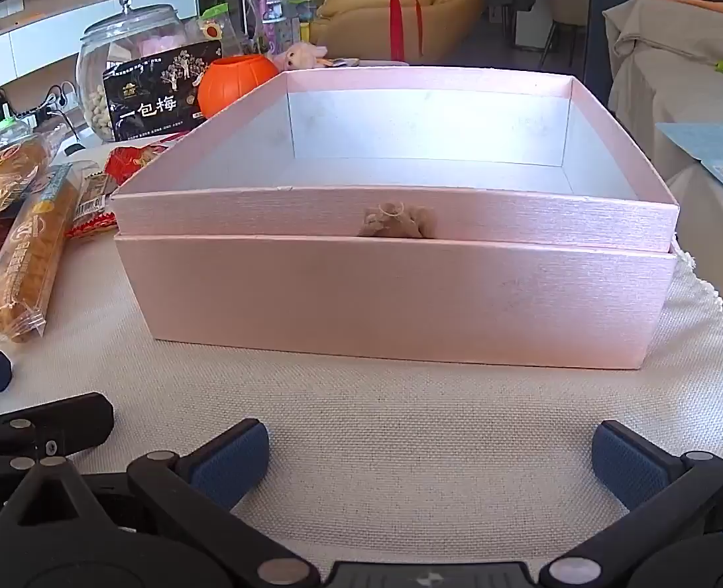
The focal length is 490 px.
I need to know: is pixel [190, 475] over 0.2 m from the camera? no
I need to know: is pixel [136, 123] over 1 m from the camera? no
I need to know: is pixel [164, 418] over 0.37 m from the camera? no
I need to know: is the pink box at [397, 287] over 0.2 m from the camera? no
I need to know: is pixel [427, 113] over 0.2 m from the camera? yes
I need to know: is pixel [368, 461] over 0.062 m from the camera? yes
